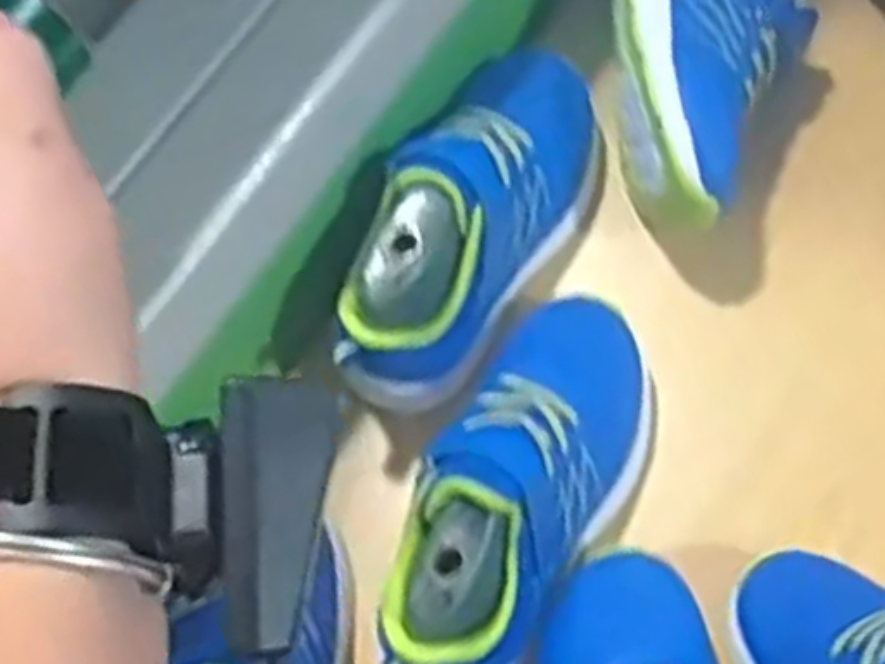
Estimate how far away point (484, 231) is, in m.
0.56
